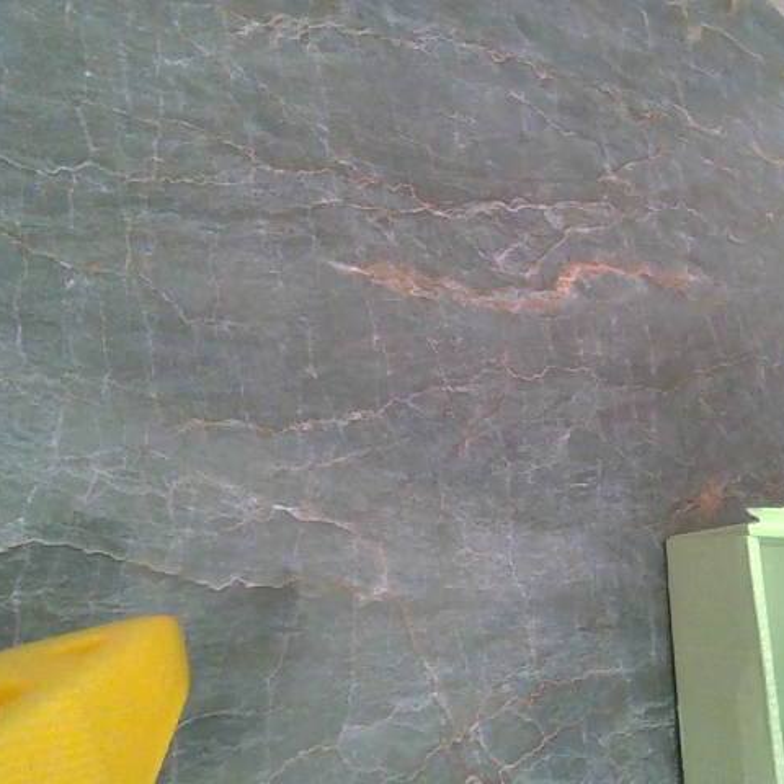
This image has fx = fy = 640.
Only counting the approach direction, the paper box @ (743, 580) is forward of the fingertip plane by 10.6 centimetres.
